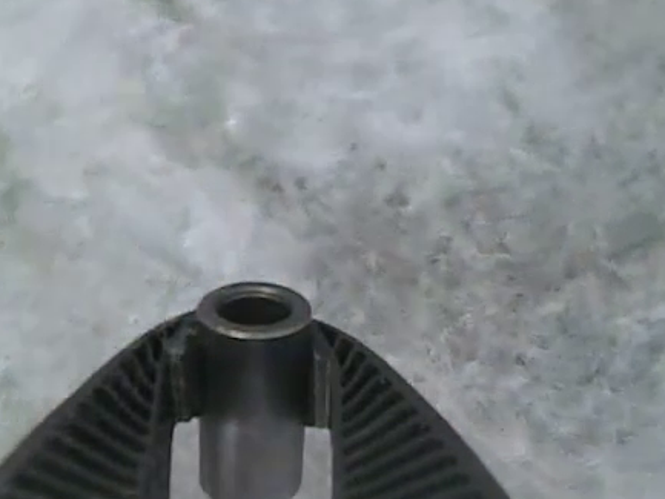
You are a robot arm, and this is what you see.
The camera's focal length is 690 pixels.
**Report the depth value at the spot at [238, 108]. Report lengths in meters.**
0.160 m.

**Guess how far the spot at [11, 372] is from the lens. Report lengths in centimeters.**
Its depth is about 17.0 cm.

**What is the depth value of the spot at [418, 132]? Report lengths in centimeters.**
About 16.7 cm.

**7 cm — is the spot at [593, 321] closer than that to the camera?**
no

